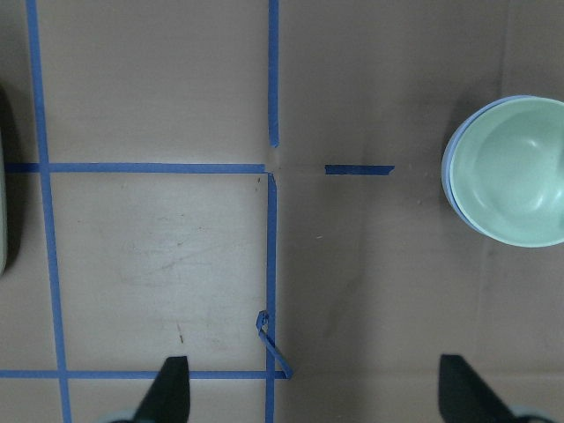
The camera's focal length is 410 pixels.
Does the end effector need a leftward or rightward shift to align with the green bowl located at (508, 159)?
right
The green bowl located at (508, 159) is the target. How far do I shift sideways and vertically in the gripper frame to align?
8.8 inches to the right / 3.4 inches up
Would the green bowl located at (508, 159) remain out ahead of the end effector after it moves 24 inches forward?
no
